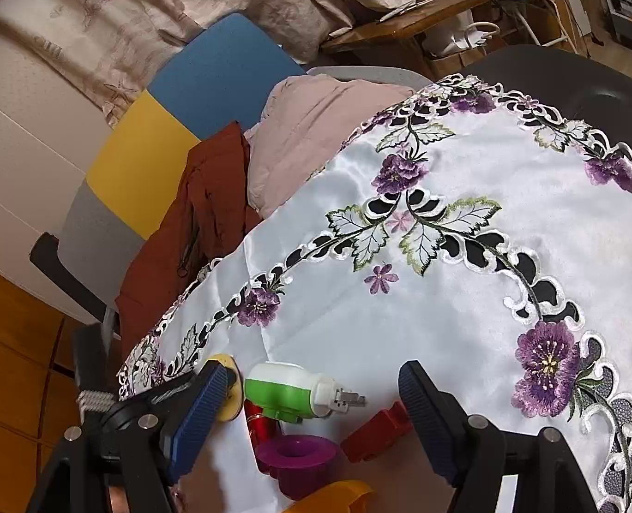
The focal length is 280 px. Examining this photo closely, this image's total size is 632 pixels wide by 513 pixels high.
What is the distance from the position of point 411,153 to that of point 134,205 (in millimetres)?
857

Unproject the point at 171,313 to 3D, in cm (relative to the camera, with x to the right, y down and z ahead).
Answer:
(-25.3, 9.6, 44.3)

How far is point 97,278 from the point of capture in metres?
0.87

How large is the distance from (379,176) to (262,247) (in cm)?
17.0

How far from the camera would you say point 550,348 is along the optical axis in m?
0.12

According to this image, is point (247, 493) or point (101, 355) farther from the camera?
point (247, 493)

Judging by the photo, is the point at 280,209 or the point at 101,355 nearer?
the point at 101,355

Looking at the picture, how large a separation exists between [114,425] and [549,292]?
0.30 metres

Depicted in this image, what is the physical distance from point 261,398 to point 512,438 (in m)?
0.17

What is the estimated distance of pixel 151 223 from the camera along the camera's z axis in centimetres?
82.5

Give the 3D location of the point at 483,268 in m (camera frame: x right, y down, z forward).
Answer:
(0.124, 0.006, 0.184)

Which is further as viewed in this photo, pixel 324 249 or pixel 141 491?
pixel 324 249

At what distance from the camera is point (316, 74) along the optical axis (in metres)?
0.69

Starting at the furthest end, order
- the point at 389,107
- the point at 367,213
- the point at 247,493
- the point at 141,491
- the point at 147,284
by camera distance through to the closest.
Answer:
1. the point at 147,284
2. the point at 389,107
3. the point at 367,213
4. the point at 247,493
5. the point at 141,491

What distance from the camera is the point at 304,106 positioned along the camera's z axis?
0.49 m

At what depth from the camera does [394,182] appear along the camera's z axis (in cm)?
28.4

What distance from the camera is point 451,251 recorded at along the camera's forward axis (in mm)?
207

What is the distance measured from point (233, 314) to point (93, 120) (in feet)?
3.55

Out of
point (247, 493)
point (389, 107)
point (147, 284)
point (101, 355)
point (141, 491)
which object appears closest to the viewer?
point (141, 491)

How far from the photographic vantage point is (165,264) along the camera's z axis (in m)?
0.66

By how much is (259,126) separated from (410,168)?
1.712 ft

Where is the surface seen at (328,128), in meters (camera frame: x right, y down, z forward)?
(0.021, -0.221, 0.451)

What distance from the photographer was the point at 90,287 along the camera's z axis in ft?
2.89
